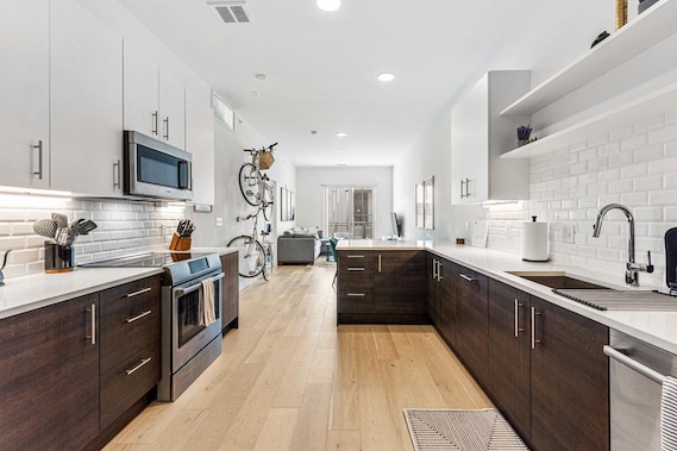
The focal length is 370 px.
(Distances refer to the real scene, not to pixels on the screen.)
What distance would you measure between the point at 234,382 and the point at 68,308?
4.41 feet

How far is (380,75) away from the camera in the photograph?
4.21 m

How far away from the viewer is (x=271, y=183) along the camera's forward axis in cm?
804

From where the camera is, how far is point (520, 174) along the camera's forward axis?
2922 mm

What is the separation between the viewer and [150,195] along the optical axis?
268 cm

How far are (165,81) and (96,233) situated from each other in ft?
4.28

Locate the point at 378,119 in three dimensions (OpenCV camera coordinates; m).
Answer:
(0.68, -1.78, 6.14)

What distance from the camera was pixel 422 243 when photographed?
440 centimetres

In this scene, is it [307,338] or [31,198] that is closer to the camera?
[31,198]

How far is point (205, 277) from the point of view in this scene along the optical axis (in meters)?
2.83

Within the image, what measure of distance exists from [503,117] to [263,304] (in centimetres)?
364

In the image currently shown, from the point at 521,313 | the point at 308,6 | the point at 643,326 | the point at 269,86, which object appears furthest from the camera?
the point at 269,86

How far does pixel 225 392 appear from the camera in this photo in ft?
8.21

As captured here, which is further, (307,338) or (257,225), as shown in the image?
(257,225)

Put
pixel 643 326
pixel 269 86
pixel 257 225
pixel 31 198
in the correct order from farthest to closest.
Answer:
pixel 257 225
pixel 269 86
pixel 31 198
pixel 643 326

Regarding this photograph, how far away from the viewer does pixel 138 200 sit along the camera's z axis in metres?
3.13

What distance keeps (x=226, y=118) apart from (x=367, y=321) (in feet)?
11.3

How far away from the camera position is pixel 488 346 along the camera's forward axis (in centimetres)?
225

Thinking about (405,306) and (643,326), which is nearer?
(643,326)

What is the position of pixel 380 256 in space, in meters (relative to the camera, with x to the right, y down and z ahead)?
(0.44, 0.32, 3.87)

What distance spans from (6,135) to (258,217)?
5456 mm

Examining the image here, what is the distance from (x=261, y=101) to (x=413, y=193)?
4.09 meters

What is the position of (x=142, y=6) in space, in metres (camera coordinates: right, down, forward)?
(-1.53, -1.71, 2.87)
